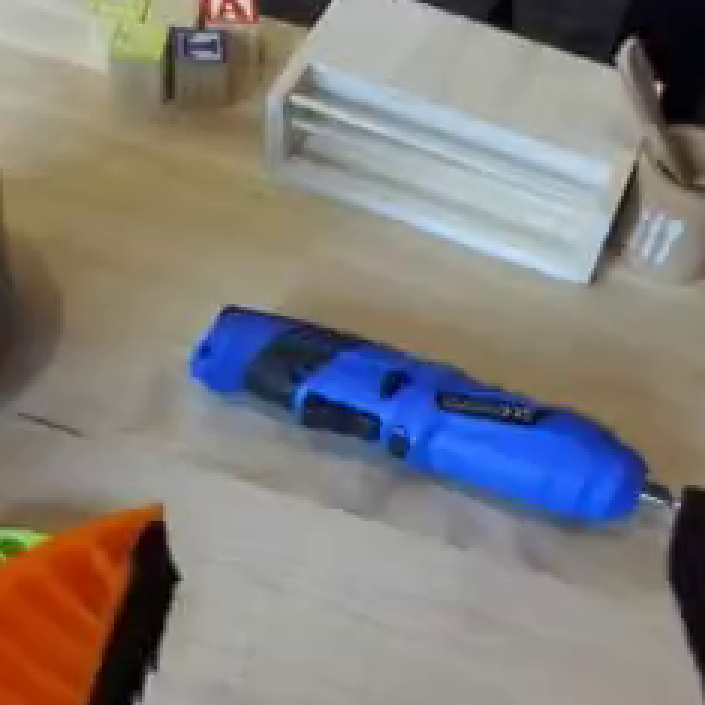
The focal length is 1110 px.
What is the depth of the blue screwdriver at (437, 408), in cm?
48.7
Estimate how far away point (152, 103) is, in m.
0.616
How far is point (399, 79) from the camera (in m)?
0.562
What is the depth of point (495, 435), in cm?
46.8
